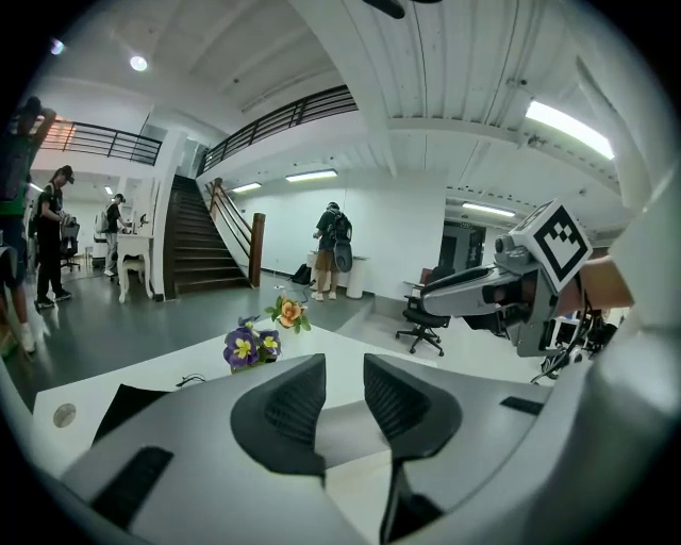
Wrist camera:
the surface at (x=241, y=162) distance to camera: 263.6 cm
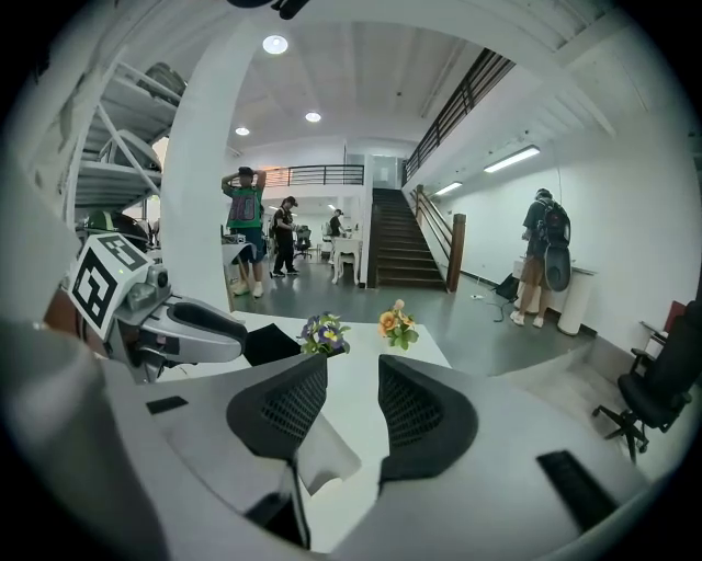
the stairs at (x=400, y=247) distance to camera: 334.3 cm
